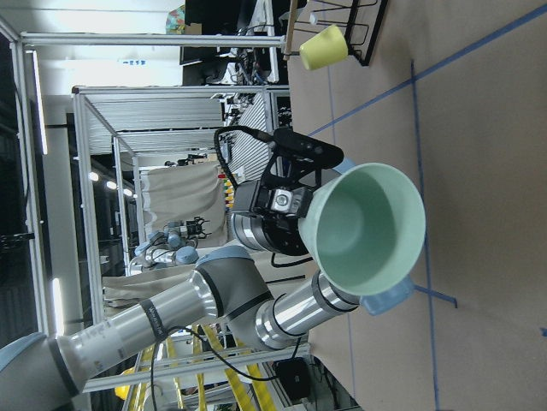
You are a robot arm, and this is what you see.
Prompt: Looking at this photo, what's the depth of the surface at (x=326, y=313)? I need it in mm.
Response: 568 mm.

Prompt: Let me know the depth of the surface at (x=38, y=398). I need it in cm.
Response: 57 cm.

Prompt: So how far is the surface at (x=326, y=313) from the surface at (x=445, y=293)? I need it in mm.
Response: 257 mm.

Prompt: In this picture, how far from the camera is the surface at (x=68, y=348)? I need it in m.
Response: 0.61 m.

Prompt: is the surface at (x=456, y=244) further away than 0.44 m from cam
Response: Yes.

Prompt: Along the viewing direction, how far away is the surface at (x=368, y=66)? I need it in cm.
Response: 89 cm.

